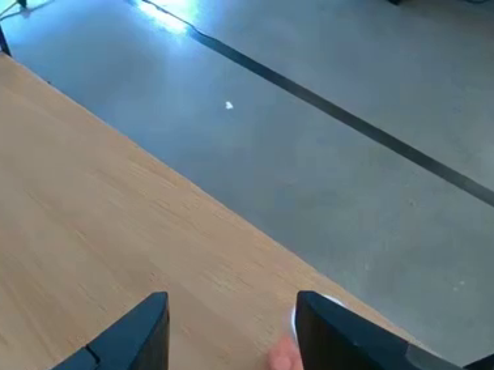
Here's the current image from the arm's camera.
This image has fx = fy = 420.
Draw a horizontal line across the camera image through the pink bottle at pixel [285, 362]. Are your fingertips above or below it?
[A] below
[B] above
[B] above

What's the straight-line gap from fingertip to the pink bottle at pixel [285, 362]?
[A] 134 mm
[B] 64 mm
[A] 134 mm

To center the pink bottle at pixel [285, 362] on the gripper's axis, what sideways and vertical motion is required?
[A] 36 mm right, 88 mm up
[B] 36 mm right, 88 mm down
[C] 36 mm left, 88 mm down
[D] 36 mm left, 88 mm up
[B] 36 mm right, 88 mm down

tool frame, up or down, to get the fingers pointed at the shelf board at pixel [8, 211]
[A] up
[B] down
[B] down

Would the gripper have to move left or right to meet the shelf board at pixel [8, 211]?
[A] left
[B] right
[A] left

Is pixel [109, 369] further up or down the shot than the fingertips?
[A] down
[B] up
[A] down

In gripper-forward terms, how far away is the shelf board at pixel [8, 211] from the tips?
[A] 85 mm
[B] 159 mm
[B] 159 mm

